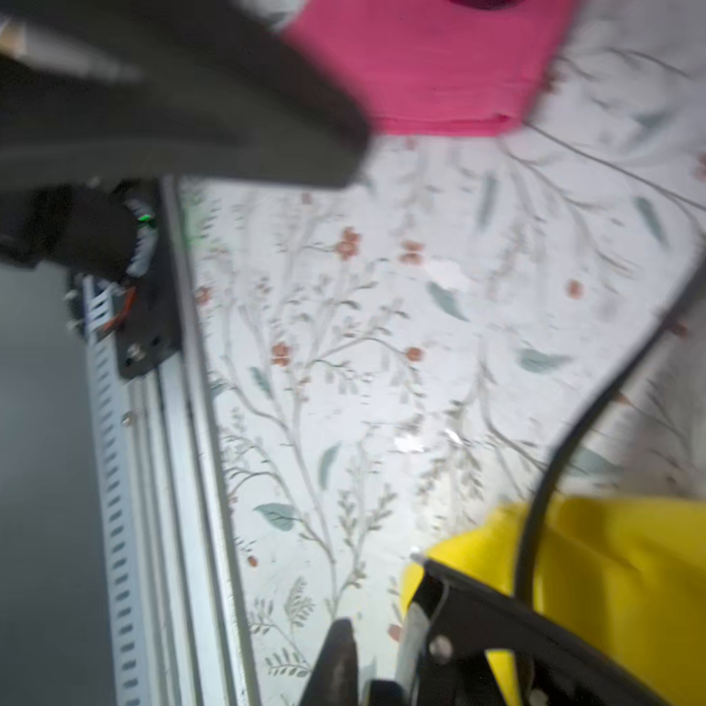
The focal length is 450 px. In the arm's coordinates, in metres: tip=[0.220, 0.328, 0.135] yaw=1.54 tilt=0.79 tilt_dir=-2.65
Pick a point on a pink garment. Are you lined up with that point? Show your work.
Pink garment: pixel (437, 65)
Spot straight below the gripper: (407, 649)
Gap right in the image ≈ -0.037 m (measured in the arm's xy plane; from this camera angle, the point appears right of the landing spot)
Gap up in the image ≈ 0.249 m
Image right, in the arm's axes = (cos(yaw), sin(yaw)) = (cos(1.54), sin(1.54)) = (0.031, 1.000)
Image up, in the arm's axes = (-sin(yaw), cos(yaw)) = (-1.000, 0.031)
Move = gap right × image right + gap up × image up = -0.037 × (0.031, 1.000) + 0.249 × (-1.000, 0.031) = (-0.250, -0.029) m
New position = tip + move = (0.220, 0.328) + (-0.250, -0.029) = (-0.030, 0.299) m
Distance to move = √((-0.250)² + (-0.029)²) = 0.252 m
Lined up (within 0.02 m)? 0.252 ≥ 0.02, so no
